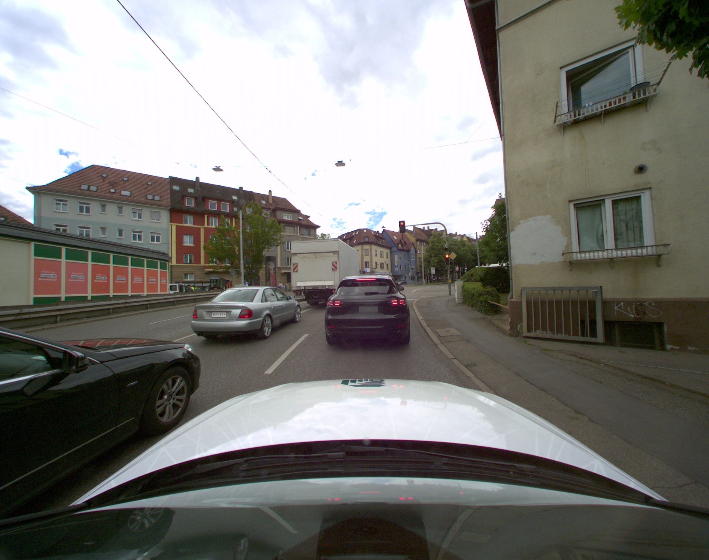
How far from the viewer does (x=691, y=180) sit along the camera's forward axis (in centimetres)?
479

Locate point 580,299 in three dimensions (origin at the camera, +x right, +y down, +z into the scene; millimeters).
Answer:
(4602, 438, 5519)

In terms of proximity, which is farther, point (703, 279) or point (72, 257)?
point (72, 257)

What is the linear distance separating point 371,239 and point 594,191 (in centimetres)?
6502

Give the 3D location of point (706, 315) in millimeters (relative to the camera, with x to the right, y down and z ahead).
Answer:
(6026, 641, 4608)

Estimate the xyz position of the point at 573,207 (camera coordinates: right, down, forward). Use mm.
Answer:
(4704, -1538, 5835)

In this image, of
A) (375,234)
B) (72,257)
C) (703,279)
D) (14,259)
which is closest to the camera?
(703,279)

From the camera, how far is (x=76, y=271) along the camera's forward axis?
12587 millimetres

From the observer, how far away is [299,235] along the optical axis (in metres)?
55.9

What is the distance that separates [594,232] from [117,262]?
20679mm

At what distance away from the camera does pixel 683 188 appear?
15.9 ft

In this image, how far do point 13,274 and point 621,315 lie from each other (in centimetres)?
1933

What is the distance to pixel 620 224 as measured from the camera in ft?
17.7

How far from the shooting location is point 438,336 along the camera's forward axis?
6.54 meters

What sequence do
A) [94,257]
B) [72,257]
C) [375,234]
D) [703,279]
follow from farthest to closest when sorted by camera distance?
[375,234] → [94,257] → [72,257] → [703,279]

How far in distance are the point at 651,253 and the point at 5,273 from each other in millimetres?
19532

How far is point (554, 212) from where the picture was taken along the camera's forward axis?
5.92 metres

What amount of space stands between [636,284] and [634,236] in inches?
37.6

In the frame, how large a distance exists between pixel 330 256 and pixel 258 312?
7.05 metres

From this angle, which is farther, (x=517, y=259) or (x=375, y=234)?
(x=375, y=234)

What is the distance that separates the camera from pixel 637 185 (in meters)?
5.16

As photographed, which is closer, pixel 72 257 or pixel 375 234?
pixel 72 257

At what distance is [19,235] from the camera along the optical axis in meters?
10.4
